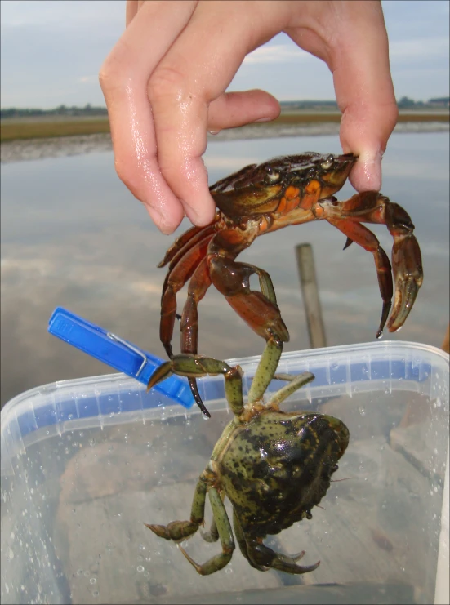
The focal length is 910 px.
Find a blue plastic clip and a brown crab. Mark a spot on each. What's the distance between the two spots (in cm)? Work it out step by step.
Blue plastic clip: at (115, 353), depth: about 38.1 cm
Brown crab: at (269, 214), depth: about 35.6 cm
Offset in the image plane: about 8.4 cm
Depth offset = 38.1 - 35.6 = 2.5 cm
Distance = sqrt(offset in the image plane^2 + depth offset^2) = sqrt(8.4^2 + 2.5^2) = 8.8 cm
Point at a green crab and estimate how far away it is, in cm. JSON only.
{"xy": [258, 464], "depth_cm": 38.3}
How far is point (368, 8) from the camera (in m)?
0.344
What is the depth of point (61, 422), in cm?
43.4
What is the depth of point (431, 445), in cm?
44.2
